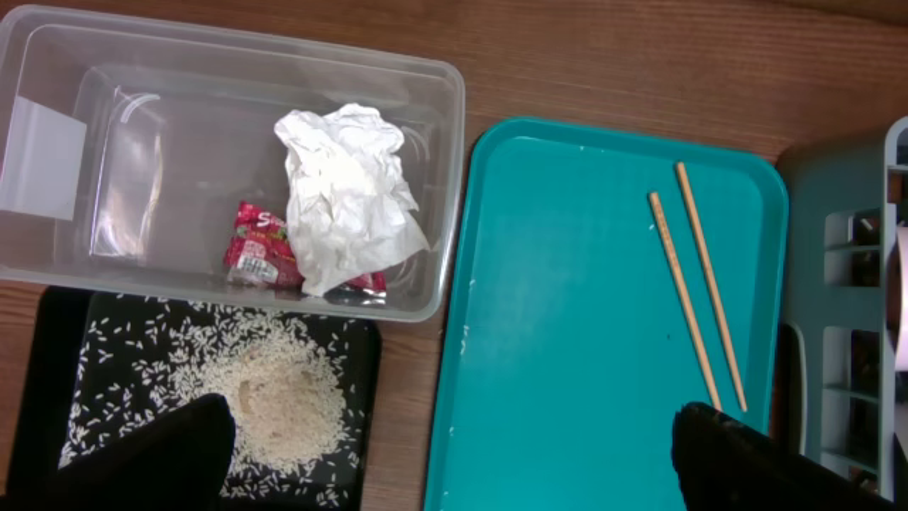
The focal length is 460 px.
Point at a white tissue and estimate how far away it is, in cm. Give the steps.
Position in the image: (355, 233)
Edges: (329, 114), (365, 272)
Apparent size = √((365 − 329)² + (272 − 114)²) = 162 px
Physical size ≈ 13.6 cm
Depth = focal length × physical size ÷ apparent size = 460 × 13.6 ÷ 162 = 38.6 cm
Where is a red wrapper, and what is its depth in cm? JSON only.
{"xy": [260, 261], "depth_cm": 37.6}
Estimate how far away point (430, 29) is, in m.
0.434
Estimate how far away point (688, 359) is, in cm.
42.9
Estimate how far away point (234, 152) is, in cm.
40.9
